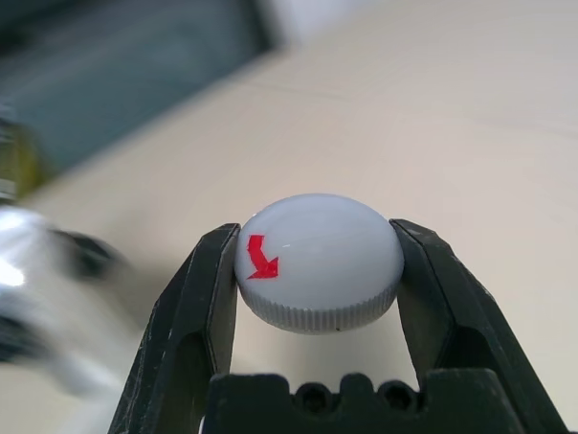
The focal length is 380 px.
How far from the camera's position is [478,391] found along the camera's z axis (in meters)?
0.06

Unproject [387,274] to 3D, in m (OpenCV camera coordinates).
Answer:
(0.027, 0.016, 0.105)

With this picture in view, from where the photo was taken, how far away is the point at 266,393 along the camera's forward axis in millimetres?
63

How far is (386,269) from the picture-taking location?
0.348 ft

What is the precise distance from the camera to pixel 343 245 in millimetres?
111

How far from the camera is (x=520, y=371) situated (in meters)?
0.07

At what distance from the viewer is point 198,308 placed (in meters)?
0.09

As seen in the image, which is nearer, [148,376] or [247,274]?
[148,376]

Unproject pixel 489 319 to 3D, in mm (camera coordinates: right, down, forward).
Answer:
(44, 22, 82)

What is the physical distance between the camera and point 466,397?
6.1cm

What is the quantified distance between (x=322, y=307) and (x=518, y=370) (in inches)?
1.75

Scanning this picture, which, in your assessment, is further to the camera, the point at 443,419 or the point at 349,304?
the point at 349,304

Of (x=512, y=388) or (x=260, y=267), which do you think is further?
(x=260, y=267)

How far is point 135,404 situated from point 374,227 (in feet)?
0.26

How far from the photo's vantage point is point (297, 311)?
99mm
